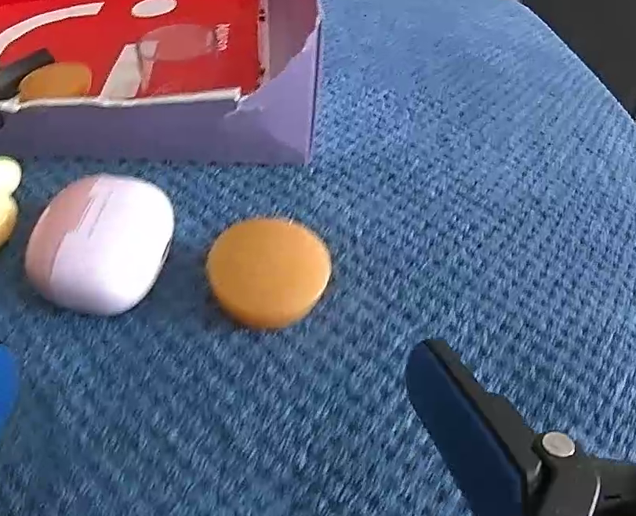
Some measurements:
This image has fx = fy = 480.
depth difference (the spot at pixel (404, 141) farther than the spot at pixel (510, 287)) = 4.9 centimeters
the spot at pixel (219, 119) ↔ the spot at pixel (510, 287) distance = 12.8 centimeters
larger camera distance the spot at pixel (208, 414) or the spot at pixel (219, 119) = the spot at pixel (219, 119)
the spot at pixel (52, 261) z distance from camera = 13.0 centimeters
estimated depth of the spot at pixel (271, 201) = 18.7 centimeters
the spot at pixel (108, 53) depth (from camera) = 25.0 centimeters
